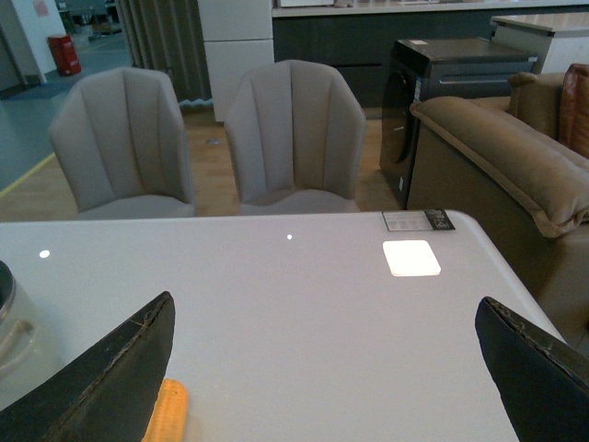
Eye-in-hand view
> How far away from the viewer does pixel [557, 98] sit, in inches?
Roughly 55.8 inches from the viewpoint.
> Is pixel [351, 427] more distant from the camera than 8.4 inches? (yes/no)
yes
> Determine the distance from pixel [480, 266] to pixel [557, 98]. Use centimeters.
Looks like 117.1 centimeters.
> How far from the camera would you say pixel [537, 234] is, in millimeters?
About 1033 millimeters from the camera.
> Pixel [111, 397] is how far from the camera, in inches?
That's 2.8 inches.
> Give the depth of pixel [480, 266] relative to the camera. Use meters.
Looks like 0.662 meters.
